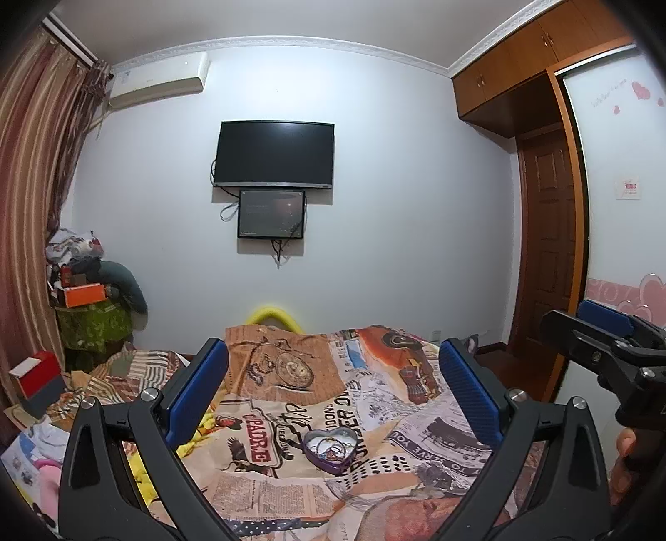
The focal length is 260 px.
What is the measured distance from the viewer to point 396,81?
5.125 ft

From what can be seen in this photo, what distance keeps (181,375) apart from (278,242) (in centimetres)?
150.4

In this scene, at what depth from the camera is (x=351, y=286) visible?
5.470 ft

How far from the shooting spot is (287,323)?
1.567 meters

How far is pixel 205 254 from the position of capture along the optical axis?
146.2 cm

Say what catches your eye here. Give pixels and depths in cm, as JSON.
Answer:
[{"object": "purple heart-shaped tin", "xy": [331, 446], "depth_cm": 38.6}, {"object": "television", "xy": [274, 155], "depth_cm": 140.8}, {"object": "newspaper-print bedspread", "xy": [375, 400], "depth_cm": 56.7}]

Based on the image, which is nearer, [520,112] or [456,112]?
[520,112]

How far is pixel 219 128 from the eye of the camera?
1381mm

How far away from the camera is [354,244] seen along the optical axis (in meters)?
1.638

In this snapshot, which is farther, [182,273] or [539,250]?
[539,250]

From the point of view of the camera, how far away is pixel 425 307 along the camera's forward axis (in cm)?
179.9

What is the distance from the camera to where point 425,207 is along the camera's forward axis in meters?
1.708

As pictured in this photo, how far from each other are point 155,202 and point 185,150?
15.74 inches

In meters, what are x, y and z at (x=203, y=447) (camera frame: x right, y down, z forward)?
(-0.248, 0.339, 0.349)

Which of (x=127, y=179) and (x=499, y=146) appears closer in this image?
(x=127, y=179)

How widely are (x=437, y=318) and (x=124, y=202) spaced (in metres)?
2.468

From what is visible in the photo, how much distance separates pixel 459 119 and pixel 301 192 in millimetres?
1512

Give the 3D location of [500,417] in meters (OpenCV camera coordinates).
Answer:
(0.059, 0.053, 0.065)
